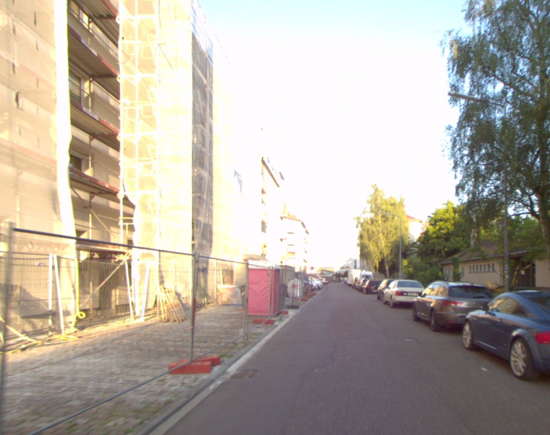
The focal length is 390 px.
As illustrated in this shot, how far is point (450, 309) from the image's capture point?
946cm

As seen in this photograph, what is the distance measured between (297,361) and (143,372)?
2.87 meters

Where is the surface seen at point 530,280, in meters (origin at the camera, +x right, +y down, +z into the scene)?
(22.92, 5.43, 31.74)

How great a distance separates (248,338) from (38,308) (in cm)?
634

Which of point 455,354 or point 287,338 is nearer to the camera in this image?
point 455,354

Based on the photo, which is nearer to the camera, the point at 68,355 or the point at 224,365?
the point at 224,365

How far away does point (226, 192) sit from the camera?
88.9 feet

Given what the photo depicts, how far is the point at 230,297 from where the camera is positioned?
21430mm

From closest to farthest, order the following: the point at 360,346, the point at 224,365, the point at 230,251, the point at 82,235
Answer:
1. the point at 224,365
2. the point at 360,346
3. the point at 82,235
4. the point at 230,251

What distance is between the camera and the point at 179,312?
13.9 meters

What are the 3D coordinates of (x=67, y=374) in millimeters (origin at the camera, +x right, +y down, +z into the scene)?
(-3519, 2728, 6914)

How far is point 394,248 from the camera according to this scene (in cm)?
5894

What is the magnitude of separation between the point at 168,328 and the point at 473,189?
14102mm

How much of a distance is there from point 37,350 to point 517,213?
17.4 metres

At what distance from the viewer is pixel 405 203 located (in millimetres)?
64729

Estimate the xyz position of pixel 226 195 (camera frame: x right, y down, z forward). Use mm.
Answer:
(-3015, -1297, 27127)

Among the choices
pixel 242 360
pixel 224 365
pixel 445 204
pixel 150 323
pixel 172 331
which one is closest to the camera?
pixel 224 365

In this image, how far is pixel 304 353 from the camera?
27.6 feet

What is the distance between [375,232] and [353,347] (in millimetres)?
53504

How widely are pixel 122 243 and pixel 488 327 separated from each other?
573 inches

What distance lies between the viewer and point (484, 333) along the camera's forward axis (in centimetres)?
653

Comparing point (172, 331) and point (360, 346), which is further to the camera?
point (172, 331)

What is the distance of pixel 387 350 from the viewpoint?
8267mm
